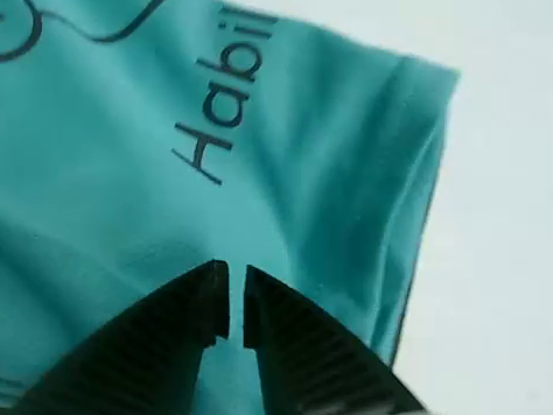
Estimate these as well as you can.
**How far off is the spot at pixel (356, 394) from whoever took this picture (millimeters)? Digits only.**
90

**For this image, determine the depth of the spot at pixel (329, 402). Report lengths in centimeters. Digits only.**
8.8

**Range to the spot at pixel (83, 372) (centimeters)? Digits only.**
9.2

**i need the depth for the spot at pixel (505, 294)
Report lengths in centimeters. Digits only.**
28.4

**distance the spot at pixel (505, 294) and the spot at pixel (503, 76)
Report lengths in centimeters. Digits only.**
11.9

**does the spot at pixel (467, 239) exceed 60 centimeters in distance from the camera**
No.

